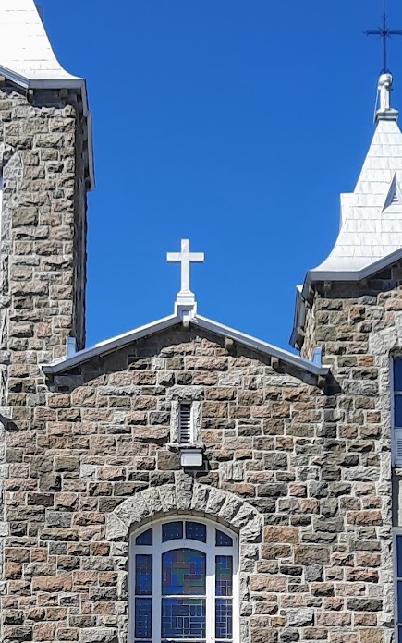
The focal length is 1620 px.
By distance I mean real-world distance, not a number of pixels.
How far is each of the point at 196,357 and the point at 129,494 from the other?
2.32 metres

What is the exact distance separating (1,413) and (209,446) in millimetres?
3083

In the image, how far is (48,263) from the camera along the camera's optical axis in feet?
79.4

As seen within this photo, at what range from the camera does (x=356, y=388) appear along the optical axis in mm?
23967

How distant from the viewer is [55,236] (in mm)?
24299

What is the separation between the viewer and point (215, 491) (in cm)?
2330

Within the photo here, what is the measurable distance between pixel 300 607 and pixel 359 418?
9.59 ft

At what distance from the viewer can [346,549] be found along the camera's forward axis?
915 inches

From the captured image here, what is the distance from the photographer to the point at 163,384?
23824 mm

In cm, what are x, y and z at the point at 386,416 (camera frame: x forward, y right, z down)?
(2385, 273, 140)

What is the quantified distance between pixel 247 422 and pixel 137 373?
1.77 meters

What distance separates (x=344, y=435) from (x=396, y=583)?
2264 mm

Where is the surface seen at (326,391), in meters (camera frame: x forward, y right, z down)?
(23.90, 1.85, 1.03)

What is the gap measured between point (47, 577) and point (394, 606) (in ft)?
16.2

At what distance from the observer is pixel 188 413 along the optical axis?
2375 centimetres

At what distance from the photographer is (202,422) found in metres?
23.6

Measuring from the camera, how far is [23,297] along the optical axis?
2406 centimetres

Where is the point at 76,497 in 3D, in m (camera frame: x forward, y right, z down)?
(23.25, -1.80, 2.54)
